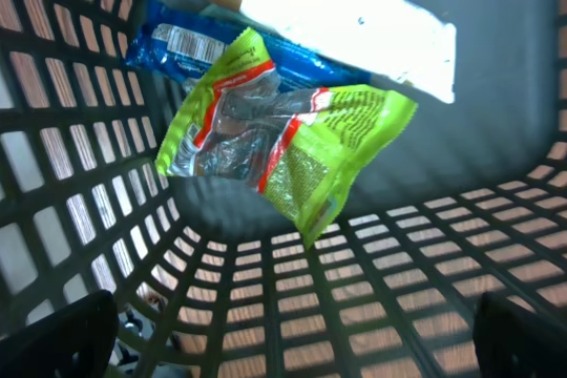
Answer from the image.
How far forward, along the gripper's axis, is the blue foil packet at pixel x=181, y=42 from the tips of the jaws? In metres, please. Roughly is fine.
0.19 metres
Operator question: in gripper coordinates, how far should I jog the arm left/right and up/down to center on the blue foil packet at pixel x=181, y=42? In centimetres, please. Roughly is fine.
left by 8 centimetres / up by 6 centimetres
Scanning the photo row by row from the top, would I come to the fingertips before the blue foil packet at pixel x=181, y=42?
no
